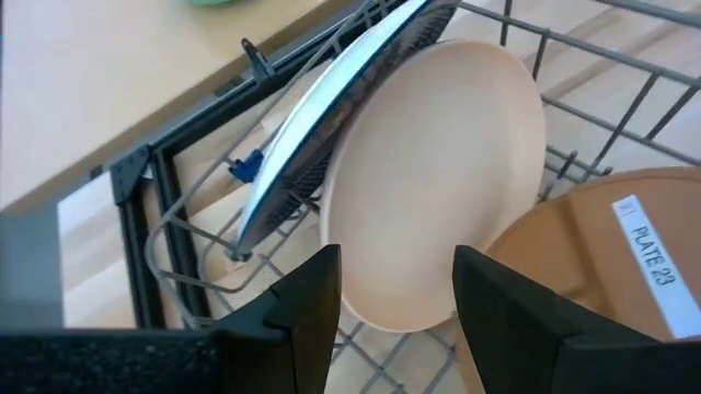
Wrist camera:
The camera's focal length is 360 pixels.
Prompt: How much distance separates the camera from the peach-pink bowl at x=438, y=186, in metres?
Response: About 0.222 m from the camera.

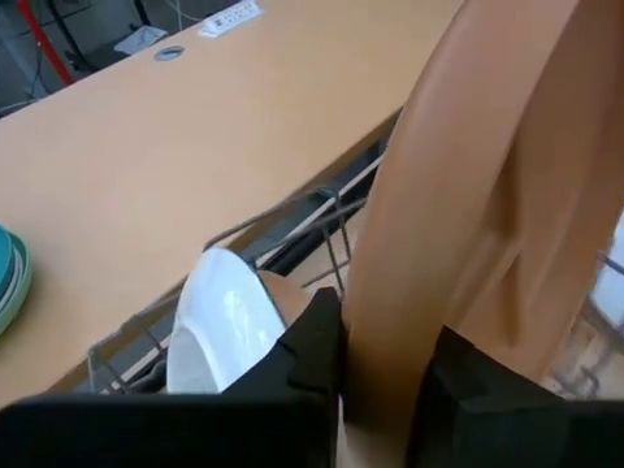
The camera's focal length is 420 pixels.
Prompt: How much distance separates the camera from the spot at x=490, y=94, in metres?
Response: About 0.067 m from the camera.

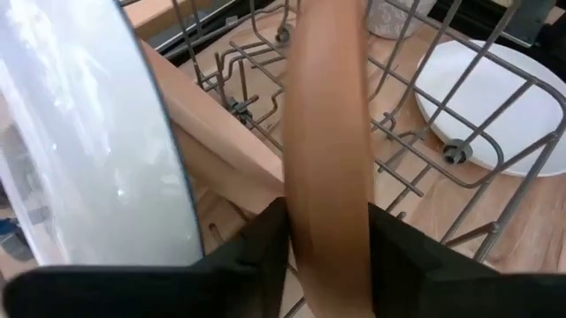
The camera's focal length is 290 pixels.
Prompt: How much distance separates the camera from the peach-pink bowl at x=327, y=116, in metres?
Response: About 0.077 m from the camera.

